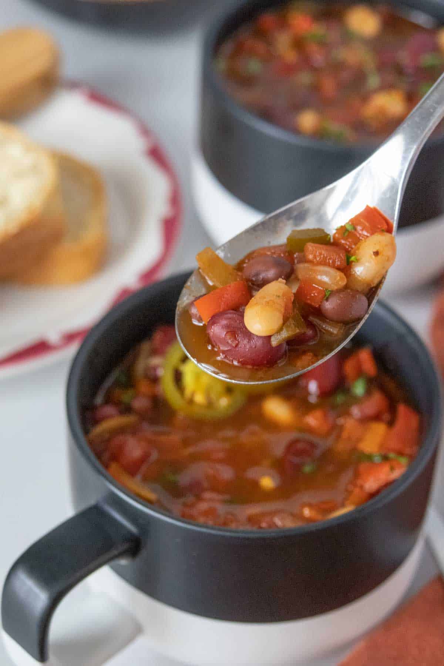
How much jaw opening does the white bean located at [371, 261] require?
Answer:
Around 1.0cm.
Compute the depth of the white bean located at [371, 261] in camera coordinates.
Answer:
Around 34.8cm.
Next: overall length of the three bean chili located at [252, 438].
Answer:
Around 9.6cm.
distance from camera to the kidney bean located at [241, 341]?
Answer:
Around 34.3cm.
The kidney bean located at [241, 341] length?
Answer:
Around 2.1cm.
